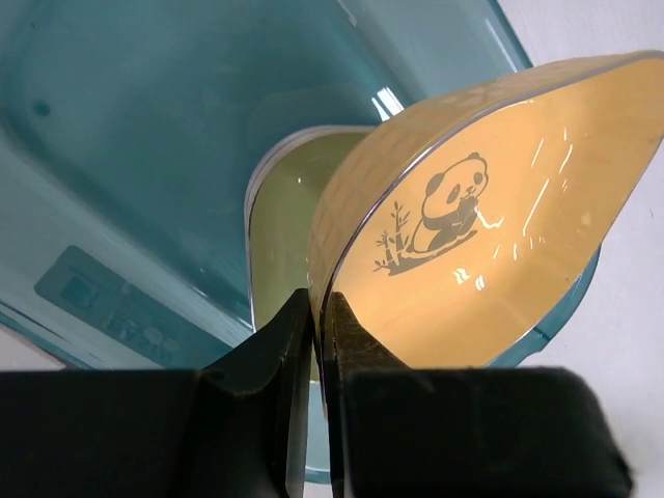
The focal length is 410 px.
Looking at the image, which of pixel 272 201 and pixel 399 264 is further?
pixel 272 201

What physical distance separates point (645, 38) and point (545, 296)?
235 millimetres

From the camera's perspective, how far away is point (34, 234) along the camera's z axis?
0.791 feet

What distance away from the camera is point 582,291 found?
263mm

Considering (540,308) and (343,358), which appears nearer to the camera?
(343,358)

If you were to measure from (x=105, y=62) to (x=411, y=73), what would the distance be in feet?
0.59

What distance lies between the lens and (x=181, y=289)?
0.894ft

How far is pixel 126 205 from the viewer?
0.25 m

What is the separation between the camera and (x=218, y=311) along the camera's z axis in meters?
0.29

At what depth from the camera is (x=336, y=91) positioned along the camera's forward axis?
254 millimetres

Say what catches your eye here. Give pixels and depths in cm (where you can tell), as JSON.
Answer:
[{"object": "pale green plate", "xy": [281, 228]}, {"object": "yellow-orange plate", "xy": [488, 239], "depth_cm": 19.3}]

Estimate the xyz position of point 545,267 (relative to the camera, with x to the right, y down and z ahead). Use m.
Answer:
(0.104, 0.006, 0.200)

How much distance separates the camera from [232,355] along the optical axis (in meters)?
0.09

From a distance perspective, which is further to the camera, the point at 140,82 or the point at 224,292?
the point at 224,292

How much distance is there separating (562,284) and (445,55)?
0.16m

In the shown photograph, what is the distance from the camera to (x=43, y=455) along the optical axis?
0.096ft

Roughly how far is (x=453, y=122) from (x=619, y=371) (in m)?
0.45

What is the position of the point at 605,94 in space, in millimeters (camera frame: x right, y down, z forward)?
(97, -57, 144)
